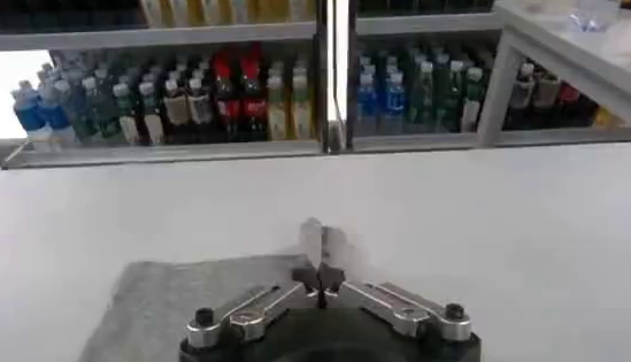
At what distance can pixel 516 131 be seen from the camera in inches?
43.15

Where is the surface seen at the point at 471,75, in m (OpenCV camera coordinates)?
(0.420, -0.283, 1.039)

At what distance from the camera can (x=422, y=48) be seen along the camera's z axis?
105.1cm

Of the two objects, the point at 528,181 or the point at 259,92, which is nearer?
the point at 528,181

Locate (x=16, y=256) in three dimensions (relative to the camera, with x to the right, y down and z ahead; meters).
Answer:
(-0.179, 0.045, 0.220)

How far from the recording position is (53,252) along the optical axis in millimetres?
223

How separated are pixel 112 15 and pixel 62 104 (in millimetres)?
314

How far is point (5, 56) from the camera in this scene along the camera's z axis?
163.8 cm

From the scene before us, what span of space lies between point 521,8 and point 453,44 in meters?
0.300

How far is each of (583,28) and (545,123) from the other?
0.557 m

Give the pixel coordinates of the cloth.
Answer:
(154, 310)

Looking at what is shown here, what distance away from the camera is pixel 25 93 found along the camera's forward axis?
104.9cm

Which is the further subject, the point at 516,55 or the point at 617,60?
the point at 516,55

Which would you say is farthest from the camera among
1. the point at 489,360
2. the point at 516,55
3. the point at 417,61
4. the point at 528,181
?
the point at 417,61

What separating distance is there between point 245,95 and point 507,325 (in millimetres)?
978

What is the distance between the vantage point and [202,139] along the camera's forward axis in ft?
3.649

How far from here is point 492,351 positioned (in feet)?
0.558

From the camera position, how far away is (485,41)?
1073 mm
